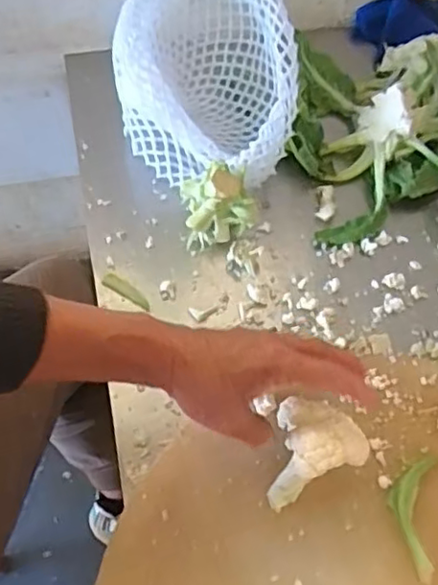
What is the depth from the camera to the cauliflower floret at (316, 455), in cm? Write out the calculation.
Opposite edges: (290, 396), (290, 504)
Actual size across the view: about 7.6 cm
Size in the image = 504 - 396 = 108 px
Focal length: about 630 px
Distance = focal length * actual size / size in the image = 630 * 7.6 / 108 = 44.3 cm
